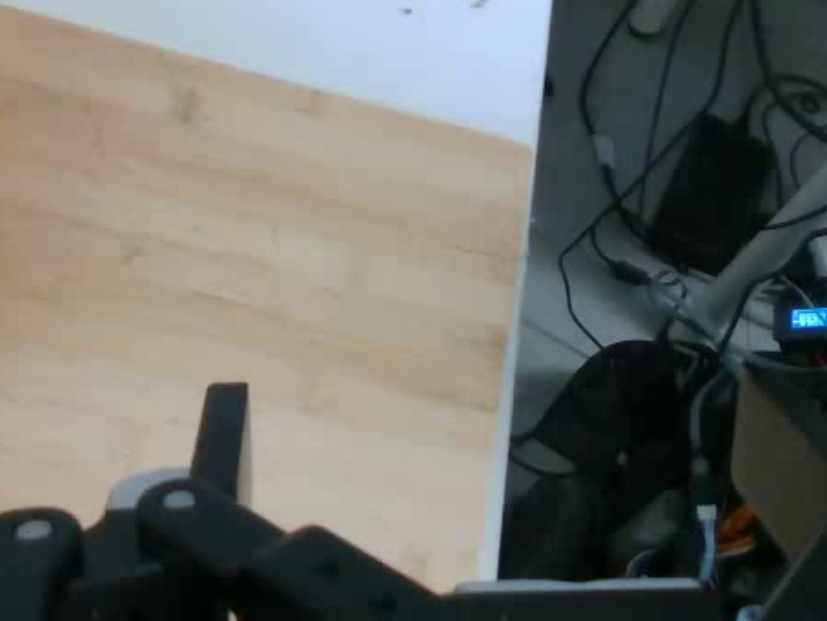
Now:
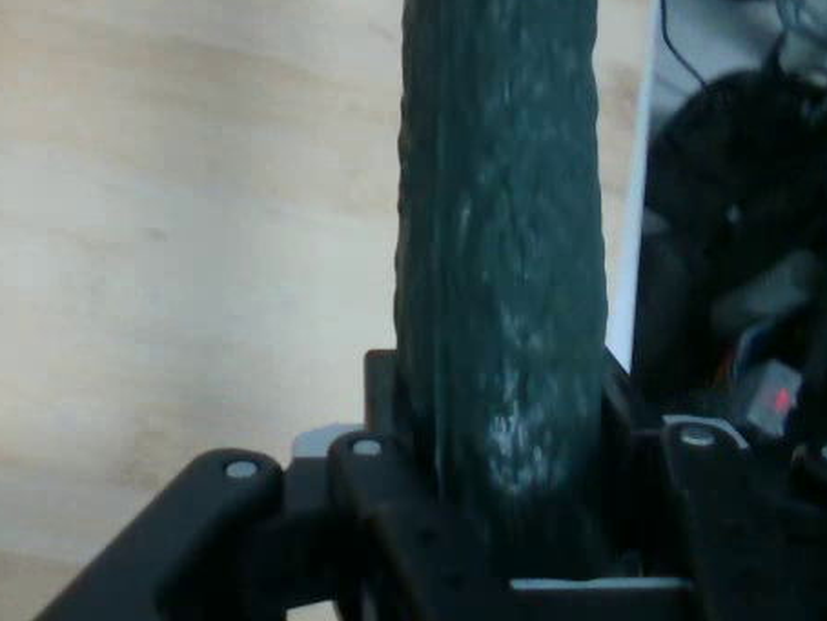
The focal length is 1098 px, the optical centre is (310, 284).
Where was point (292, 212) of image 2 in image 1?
[267, 410]
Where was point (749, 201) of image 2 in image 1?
[632, 448]
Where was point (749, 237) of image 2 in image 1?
[633, 476]
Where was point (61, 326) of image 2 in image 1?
[105, 479]
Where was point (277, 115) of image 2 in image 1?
[260, 345]
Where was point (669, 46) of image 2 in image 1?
[574, 318]
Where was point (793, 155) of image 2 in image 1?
[667, 410]
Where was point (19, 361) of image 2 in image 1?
[76, 501]
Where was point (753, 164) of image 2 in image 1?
[636, 417]
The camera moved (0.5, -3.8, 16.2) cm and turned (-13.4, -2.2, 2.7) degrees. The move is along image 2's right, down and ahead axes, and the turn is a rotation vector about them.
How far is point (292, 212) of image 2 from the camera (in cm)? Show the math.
In image 1: (267, 410)
Lens distortion: small
With the camera's turn undone = (267, 410) rotated by (13.4, 2.2, -2.7) degrees = (309, 153)
Parallax in y = 153 − 212 = -59 px
Pixels from centre = 153 − 284 = -131 px
Depth = (focal length × move down − pixels from centre × move ahead) / parallax = (1098 × (-3.8) − (-131) × 16.2) / (-59) = (-4172.4 − (-2122.2)) / (-59) = -2050.2 / (-59) = 34.7 cm
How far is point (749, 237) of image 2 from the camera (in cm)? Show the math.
In image 1: (633, 476)
Lens distortion: small
With the camera's turn undone = (633, 476) rotated by (13.4, 2.2, -2.7) degrees = (678, 202)
Parallax in x = 678 − 749 = -71 px
Pixels from centre = 678 − 310 = 368 px
Depth = (focal length × move right − pixels from centre × move ahead) / parallax = (1098 × 0.5 − 368 × 16.2) / (-71) = (549 − 5961.6) / (-71) = -5412.6 / (-71) = 76.2 cm
